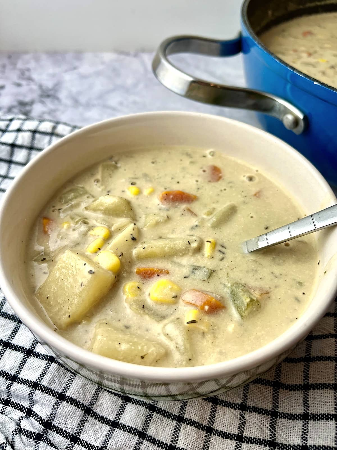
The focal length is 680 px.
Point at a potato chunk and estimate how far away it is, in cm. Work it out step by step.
Pixel: (73, 288)
Edges: (48, 315), (96, 264)
Apparent size = sqrt((96 - 48)^2 + (315 - 264)^2) = 70 px
Actual size ≈ 2.8 cm
Distance = focal length * actual size / apparent size = 680 * 2.8 / 70 = 27.2 cm
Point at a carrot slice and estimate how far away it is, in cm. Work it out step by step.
Pixel: (202, 301)
Edges: (183, 294), (223, 308)
Apparent size = sqrt((223 - 183)^2 + (308 - 294)^2) = 42 px
Actual size ≈ 1.7 cm
Distance = focal length * actual size / apparent size = 680 * 1.7 / 42 = 27.5 cm
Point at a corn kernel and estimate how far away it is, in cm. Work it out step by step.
Pixel: (164, 291)
Edges: (149, 291), (179, 292)
Apparent size = sqrt((179 - 149)^2 + (292 - 291)^2) = 30 px
Actual size ≈ 1.2 cm
Distance = focal length * actual size / apparent size = 680 * 1.2 / 30 = 27.2 cm
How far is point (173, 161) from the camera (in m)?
0.345
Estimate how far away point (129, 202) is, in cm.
31.9
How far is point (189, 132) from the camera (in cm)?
34.7
